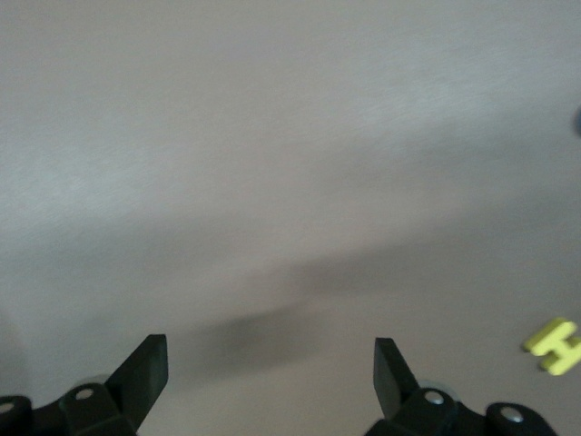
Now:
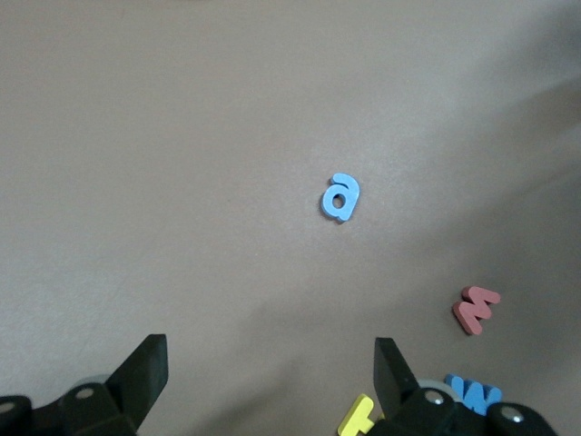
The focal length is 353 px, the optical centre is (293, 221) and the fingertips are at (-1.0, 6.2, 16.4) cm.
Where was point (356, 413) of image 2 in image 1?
[554, 333]
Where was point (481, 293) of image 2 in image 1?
out of view
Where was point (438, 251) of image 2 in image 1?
out of view
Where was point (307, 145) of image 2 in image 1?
out of view
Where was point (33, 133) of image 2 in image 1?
out of view
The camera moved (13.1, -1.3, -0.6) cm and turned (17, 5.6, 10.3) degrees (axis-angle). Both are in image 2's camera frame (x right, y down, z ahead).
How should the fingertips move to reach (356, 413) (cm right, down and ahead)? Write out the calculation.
Same point in image 1: (554, 333)
Lens distortion: small
Without the rotation = (554, 333) rotated by (-17, -5.6, -10.3) degrees = (558, 398)
Disparity in x = 558 − 356 = 202 px
Pixels from centre = 558 − 293 = 265 px
Depth = (focal length × move right − pixels from centre × move ahead) ÷ disparity = (353 × 13.1 − 265 × (-0.6)) ÷ 202 = (4624.3 − (-159)) ÷ 202 = 4783.3 ÷ 202 = 23.7 cm
Right of the camera = (x − centre x) × depth ÷ focal length = (356 − 293) × 23.7 ÷ 353 = 4.2 cm
Down from the camera = (y − centre y) × depth ÷ focal length = (413 − 221) × 23.7 ÷ 353 = 12.9 cm
Offset = (right, down, depth) − fingertips = (4.2, 12.9, 23.7) − (-1.0, 6.2, 16.4) = (5.2, 6.7, 7.3) cm
Between the fingers? no
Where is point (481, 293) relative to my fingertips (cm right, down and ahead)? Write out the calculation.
Same point in image 1: out of view, so can't triangulate
Depth ≈ 25.8 cm
Right of the camera ≈ 13.9 cm
Down from the camera ≈ 5.3 cm
Offset = (right, down, depth) − fingertips = (13.9, 5.3, 25.8) − (-1.0, 6.2, 16.4) = (14.9, -0.9, 9.4) cm
Between the fingers? no
